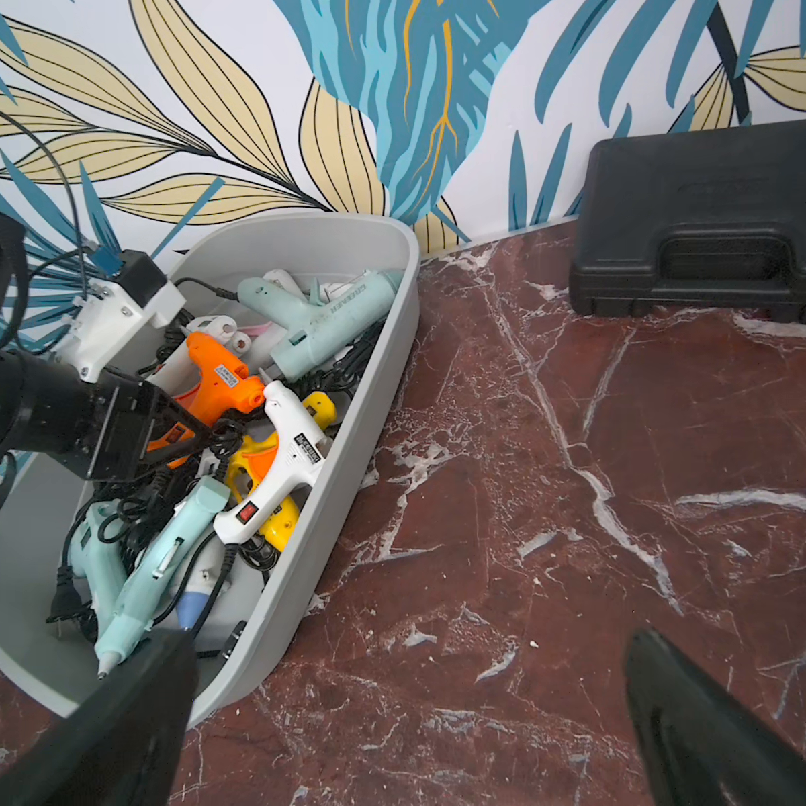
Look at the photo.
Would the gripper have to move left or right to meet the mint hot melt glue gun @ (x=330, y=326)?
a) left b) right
a
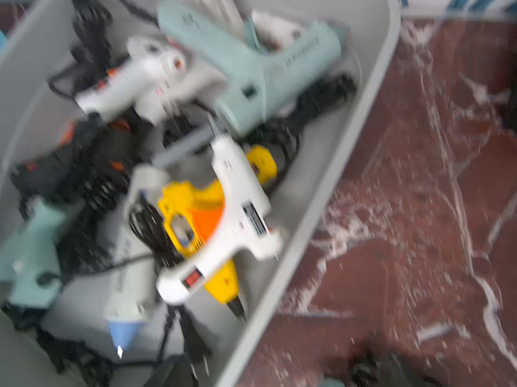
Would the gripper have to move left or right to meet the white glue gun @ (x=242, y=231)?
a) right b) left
b
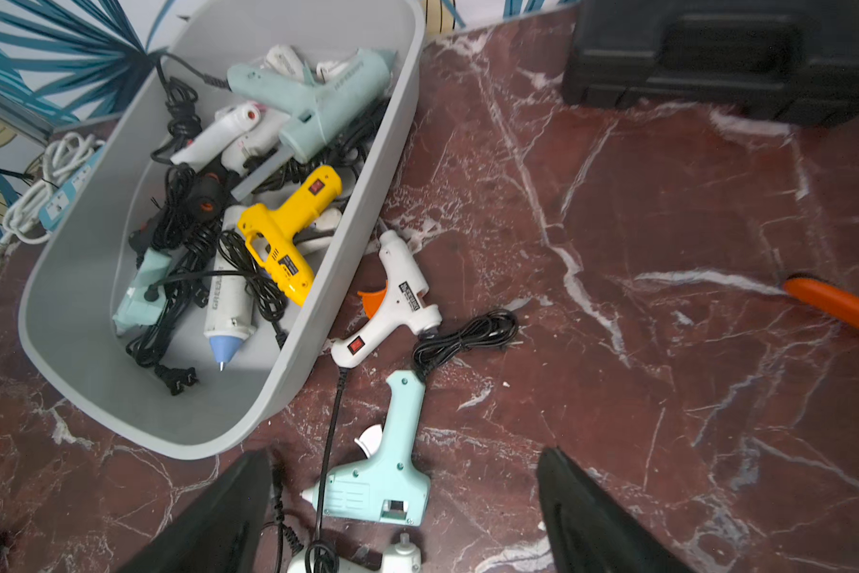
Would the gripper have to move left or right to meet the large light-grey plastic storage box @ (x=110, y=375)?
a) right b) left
b
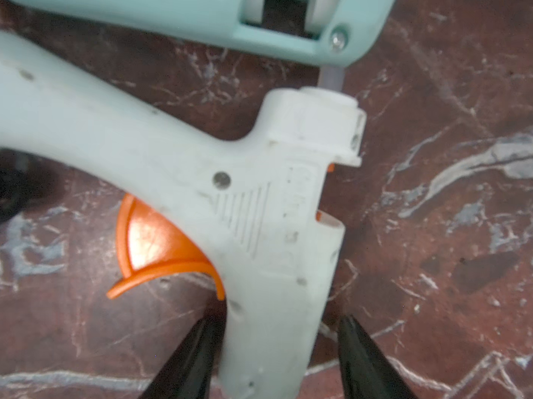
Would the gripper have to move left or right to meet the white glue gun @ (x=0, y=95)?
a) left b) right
a
